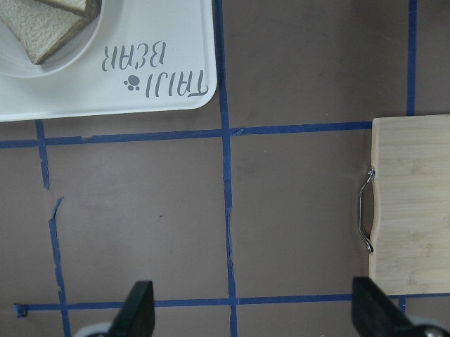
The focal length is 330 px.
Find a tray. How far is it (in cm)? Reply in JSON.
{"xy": [149, 61], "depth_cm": 41.2}
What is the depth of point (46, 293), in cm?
46.4
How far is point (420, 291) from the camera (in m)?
0.439
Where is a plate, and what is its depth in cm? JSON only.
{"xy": [16, 64], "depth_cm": 41.7}
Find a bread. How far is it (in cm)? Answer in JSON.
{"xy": [43, 27], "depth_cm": 40.0}
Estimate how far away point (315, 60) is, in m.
0.410
